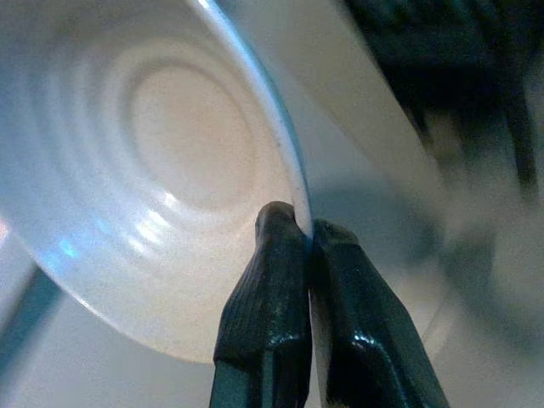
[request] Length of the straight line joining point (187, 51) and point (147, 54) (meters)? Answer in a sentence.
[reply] As the crow flies, point (187, 51) to point (147, 54) is 0.020 m.
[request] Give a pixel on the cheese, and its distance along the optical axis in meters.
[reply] I don't see any cheese in this image.
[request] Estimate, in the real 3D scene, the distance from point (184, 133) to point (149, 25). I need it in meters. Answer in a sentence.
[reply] The straight-line distance between point (184, 133) and point (149, 25) is 0.043 m.
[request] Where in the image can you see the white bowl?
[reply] (153, 161)
